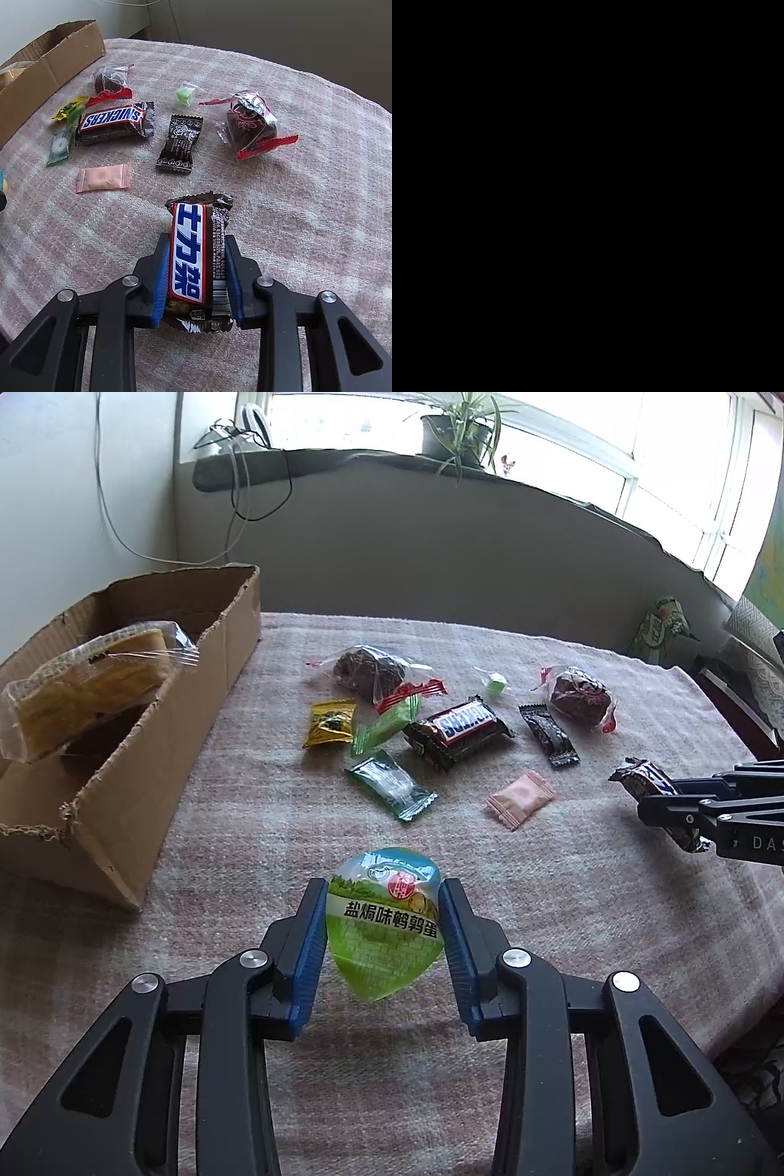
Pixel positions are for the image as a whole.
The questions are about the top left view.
Measured from the camera, the closer of the blue-and-white label at (189, 262) and the surface at (213, 188) is the blue-and-white label at (189, 262).
From the lens, the black candy at (180, 143) is about 0.161 m away.
The distance from the blue-and-white label at (189, 262) to the pink sachet at (103, 182) is 0.100 m.
